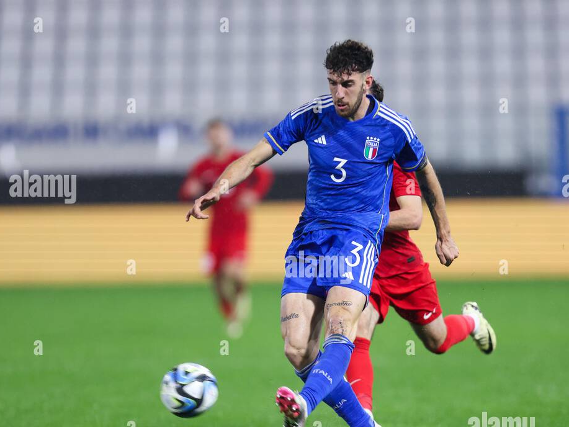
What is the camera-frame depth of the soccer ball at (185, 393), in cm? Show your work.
Edges: (159, 391), (218, 391)
Actual size parallel to the image plane ~ 29.9 cm
Size in the image = 218 - 159 = 59 px
Focal length ~ 2020 px
Distance = focal length * actual size / size in the image = 2020 * 29.9 / 59 = 1023.7 cm
